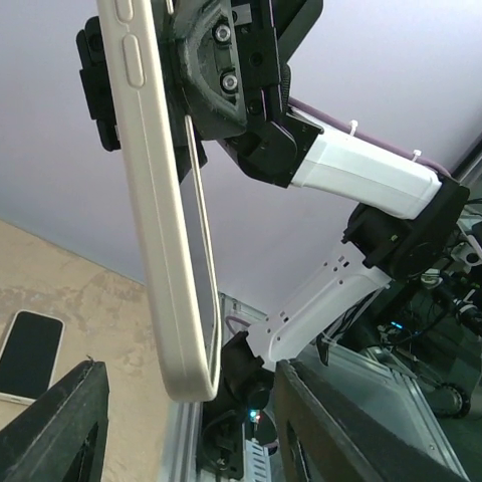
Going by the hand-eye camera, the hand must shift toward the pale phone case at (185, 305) up.
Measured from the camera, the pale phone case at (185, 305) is 9.4 centimeters away.
